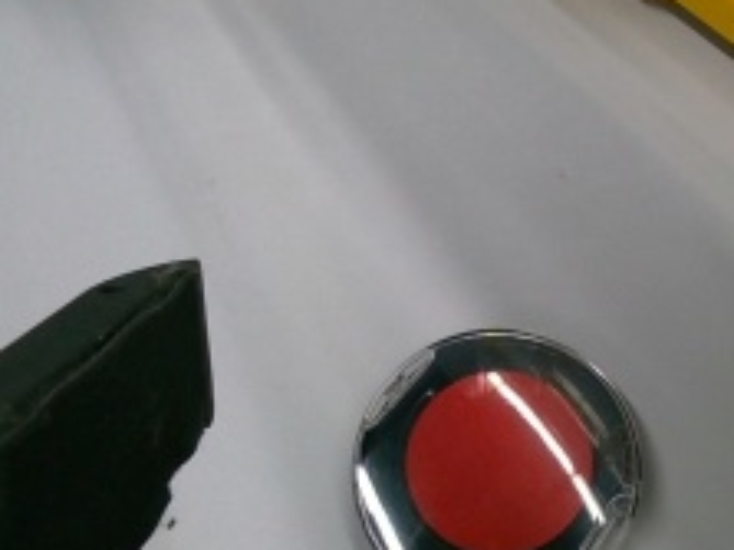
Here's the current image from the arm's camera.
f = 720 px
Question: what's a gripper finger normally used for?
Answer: grasping and holding things

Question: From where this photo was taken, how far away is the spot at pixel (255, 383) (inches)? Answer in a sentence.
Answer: It's 7.3 inches away.

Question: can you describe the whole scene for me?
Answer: a round, shiny object with a clear rim, a dark ring and a red centre sits on a plain pale surface, with bright streaks of light reflecting off it. a dark, rough-edged piece that may be a gripper finger comes in from the left. a bit of something yellow pokes into the top right corner.

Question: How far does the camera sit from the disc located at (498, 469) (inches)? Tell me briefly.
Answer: Looks like 6.2 inches.

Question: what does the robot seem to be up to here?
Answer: it looks like the gripper is being moved near a round, shiny object, perhaps to pick it up.

